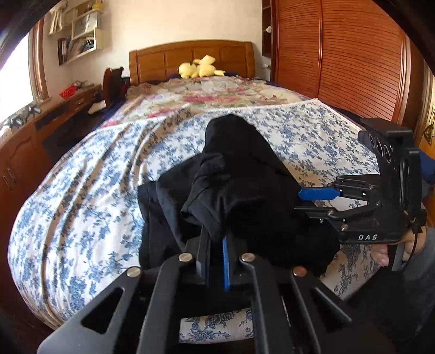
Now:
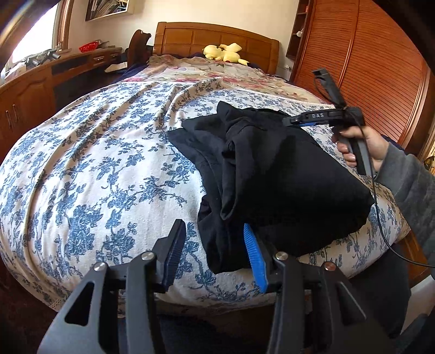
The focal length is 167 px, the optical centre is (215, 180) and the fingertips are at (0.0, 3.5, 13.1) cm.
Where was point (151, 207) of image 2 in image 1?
[111, 280]
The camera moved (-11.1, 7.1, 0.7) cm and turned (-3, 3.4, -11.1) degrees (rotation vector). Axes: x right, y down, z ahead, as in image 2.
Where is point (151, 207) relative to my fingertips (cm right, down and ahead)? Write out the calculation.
Same point in image 1: (111, 280)
Lens distortion: too large to triangulate
Depth ≈ 15.8 cm
Right of the camera ≈ -6.4 cm
Down from the camera ≈ 2.6 cm
Offset = (right, down, depth) - fingertips = (-6.4, 2.6, 15.8) - (0.0, 3.5, 13.1) = (-6.4, -0.9, 2.7) cm
If I closed now, would that point be between the fingertips? no
